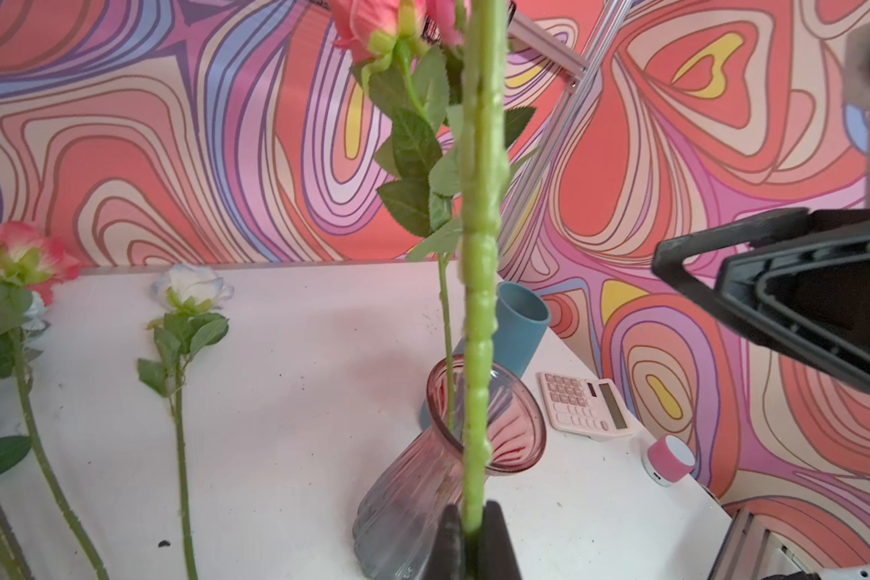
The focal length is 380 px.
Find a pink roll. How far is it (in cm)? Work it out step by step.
Location: (669, 459)
Edges: (650, 475), (687, 445)
Span in pixels = √((687 − 650)² + (475 − 445)²) = 48 px
True span ≈ 7.7 cm
Depth = focal length × true span ÷ span in pixels = 380 × 7.7 ÷ 48 = 61.0 cm
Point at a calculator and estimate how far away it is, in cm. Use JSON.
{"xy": [585, 407], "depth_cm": 66.7}
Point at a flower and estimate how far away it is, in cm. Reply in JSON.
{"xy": [191, 291], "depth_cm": 46.8}
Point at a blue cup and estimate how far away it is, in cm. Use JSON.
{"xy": [513, 314], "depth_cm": 40.7}
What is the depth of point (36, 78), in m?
0.38
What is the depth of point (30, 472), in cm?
31.5
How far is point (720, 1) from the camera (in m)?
0.64
